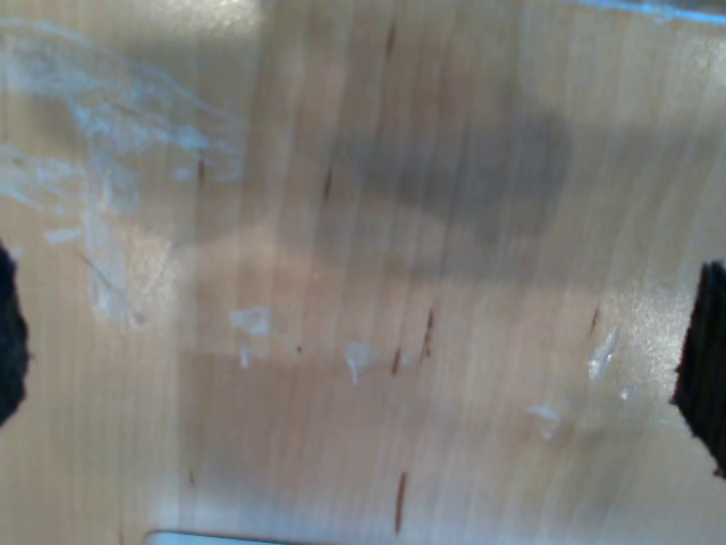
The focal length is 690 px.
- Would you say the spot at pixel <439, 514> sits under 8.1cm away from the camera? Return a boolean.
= false
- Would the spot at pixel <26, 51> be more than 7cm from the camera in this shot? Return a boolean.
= true
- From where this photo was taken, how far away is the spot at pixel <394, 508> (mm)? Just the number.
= 141
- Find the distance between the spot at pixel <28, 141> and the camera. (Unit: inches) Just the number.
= 4
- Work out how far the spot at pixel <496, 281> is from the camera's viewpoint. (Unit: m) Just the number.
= 0.12
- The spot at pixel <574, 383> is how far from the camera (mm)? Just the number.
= 126
